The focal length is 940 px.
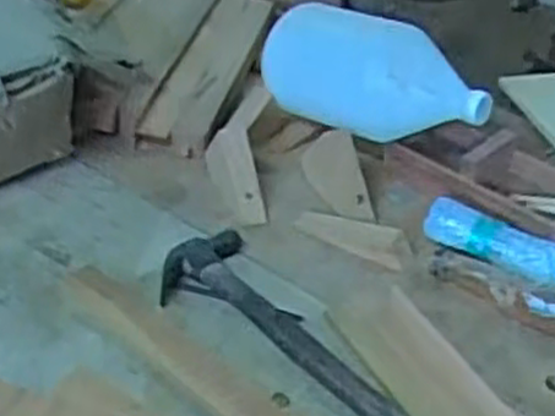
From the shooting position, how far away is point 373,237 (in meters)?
1.096

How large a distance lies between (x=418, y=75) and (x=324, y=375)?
15.62 inches

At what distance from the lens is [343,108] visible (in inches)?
48.00

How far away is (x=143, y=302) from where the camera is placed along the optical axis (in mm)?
1003

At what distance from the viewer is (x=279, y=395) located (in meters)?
0.914

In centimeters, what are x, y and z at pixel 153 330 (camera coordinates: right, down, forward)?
(-12.8, 12.7, 96.8)

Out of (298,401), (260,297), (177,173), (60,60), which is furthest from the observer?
(177,173)

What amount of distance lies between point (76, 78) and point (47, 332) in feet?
1.115

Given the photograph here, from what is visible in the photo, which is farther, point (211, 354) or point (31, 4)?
point (31, 4)

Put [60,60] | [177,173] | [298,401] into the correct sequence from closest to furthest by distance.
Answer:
[298,401] → [60,60] → [177,173]

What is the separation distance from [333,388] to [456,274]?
0.793 ft

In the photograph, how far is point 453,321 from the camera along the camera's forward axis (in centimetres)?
100.3

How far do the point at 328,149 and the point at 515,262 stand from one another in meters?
0.281

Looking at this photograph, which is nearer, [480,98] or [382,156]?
[480,98]

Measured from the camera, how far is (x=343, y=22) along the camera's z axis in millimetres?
1171

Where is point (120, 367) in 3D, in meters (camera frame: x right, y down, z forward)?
(-0.153, 0.156, 0.912)

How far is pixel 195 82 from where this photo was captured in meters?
1.375

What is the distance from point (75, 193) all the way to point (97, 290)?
7.66 inches

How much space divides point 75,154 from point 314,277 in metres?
0.394

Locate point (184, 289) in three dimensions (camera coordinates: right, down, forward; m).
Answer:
(-0.102, 0.089, 1.025)

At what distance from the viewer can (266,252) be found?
1078mm

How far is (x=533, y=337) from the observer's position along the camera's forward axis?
991 mm

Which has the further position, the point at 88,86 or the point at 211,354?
the point at 88,86
